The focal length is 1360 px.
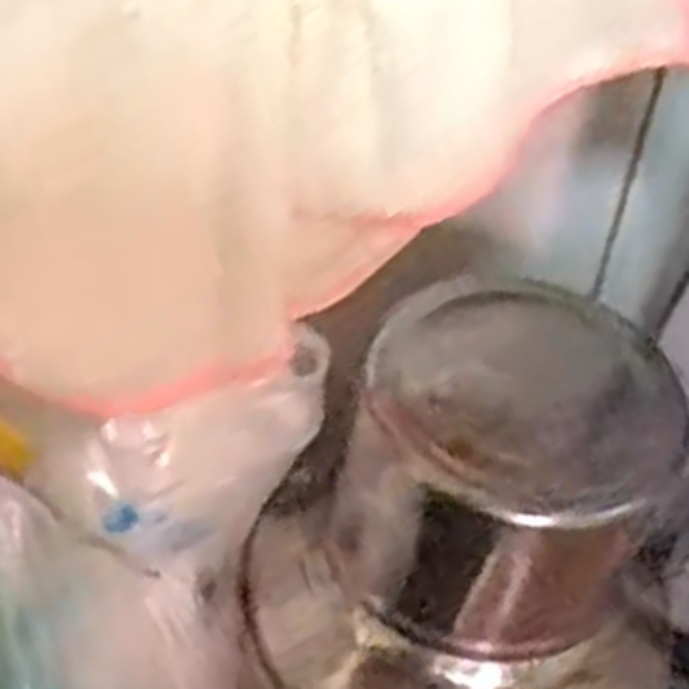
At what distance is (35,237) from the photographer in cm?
35.3

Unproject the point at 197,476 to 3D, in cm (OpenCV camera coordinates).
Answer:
(-4.5, 4.0, 41.5)

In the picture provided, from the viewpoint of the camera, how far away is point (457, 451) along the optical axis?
0.42 meters

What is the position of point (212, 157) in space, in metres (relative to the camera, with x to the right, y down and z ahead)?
(-0.033, -0.047, 0.344)

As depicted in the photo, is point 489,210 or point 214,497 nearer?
point 214,497

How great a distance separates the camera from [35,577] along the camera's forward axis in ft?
1.30

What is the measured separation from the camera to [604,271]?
54.2 cm

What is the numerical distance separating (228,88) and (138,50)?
2.4cm

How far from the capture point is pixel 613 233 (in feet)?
1.75

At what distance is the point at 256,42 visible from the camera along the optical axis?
1.039ft

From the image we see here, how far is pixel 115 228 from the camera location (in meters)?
0.36

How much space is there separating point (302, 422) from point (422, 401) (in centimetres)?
4.0

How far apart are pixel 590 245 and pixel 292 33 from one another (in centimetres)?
24.7

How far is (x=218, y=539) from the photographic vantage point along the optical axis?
0.45 metres

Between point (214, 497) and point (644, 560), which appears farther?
point (644, 560)

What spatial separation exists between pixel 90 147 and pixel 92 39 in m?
0.03

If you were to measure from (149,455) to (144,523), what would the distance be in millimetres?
37

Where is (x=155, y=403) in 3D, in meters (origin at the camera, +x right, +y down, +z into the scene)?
(-0.054, 0.017, 0.387)

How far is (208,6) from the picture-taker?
308 millimetres

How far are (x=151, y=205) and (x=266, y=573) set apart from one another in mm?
173
